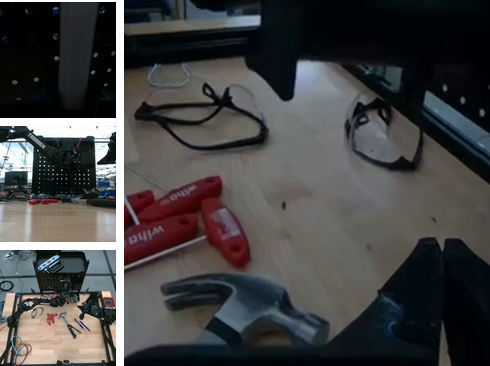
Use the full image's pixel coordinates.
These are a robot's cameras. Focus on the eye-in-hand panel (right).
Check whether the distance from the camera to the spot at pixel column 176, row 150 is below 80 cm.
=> yes
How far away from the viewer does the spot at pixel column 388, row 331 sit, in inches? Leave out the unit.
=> 2.3
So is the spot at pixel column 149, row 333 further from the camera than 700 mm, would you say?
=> no
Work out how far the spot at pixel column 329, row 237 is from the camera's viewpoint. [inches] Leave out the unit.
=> 14.4
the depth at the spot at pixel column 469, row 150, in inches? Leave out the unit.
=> 17.5
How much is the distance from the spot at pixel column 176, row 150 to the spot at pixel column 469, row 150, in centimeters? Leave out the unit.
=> 31.0
